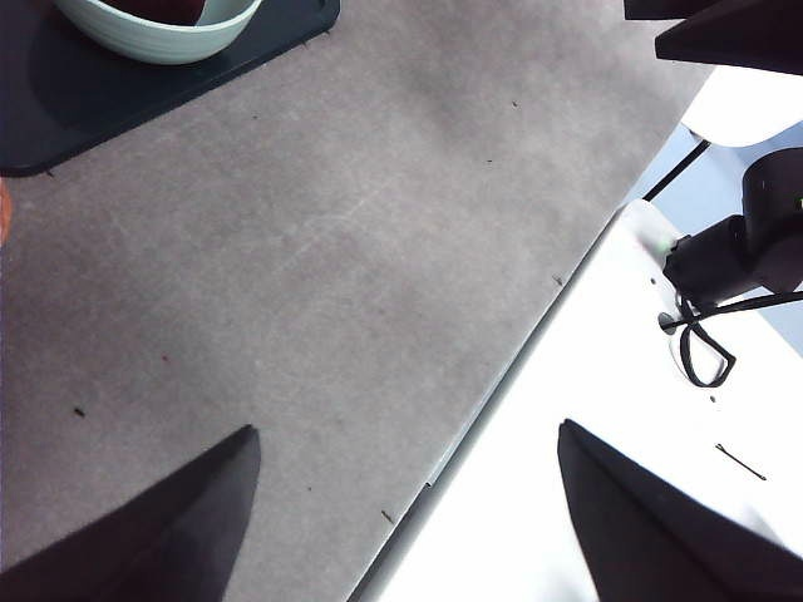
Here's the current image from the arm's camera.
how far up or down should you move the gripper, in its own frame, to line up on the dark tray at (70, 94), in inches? 2.7 in up
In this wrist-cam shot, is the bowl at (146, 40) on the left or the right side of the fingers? Left
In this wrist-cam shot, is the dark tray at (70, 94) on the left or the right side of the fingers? Left
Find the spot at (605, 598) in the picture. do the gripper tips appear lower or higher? Higher
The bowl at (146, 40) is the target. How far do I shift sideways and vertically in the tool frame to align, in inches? 5.2 in left and 3.7 in up
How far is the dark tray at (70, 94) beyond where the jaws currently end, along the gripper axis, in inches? 8.5 in
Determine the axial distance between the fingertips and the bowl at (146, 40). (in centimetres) 20.7 cm
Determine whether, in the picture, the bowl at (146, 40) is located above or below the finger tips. Above
